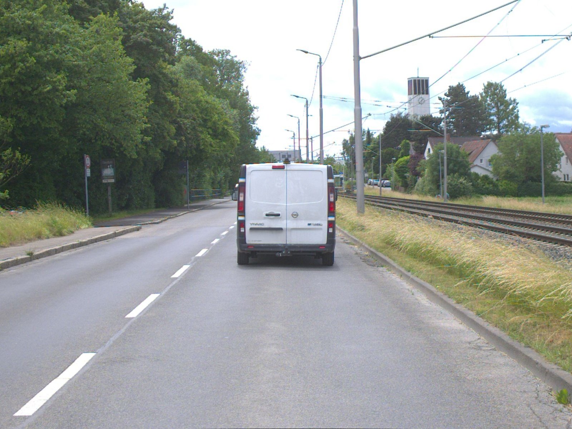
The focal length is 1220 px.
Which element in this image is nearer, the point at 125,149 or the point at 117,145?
the point at 117,145

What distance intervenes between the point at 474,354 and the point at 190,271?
10.6m

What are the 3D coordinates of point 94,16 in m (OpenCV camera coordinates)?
(-9.60, -9.89, 61.59)

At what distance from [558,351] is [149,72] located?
5804cm

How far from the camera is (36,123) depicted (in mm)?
54513

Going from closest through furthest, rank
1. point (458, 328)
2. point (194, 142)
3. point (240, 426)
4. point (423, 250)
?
point (240, 426), point (458, 328), point (423, 250), point (194, 142)

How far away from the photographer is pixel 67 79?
5091cm

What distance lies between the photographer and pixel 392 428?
782cm

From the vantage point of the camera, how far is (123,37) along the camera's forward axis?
5465 cm

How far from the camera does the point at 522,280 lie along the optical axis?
12.0 metres

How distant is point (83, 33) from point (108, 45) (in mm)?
2026

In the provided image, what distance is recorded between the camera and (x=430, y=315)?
14.5 metres

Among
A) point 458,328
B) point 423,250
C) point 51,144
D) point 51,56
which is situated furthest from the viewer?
point 51,144

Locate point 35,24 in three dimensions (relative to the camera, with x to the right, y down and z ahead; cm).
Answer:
(-1047, -787, 5114)

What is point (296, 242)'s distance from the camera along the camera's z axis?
21.9 m

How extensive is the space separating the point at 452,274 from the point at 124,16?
158 feet

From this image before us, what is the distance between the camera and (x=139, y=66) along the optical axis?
5568 cm

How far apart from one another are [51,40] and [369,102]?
778 inches

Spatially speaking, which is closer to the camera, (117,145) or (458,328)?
(458,328)

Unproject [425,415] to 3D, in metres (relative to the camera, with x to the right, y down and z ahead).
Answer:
(0.95, 1.35, 8.30)

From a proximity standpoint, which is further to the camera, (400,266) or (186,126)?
(186,126)

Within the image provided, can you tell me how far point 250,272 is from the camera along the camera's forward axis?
21306 mm

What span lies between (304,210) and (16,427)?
1441cm
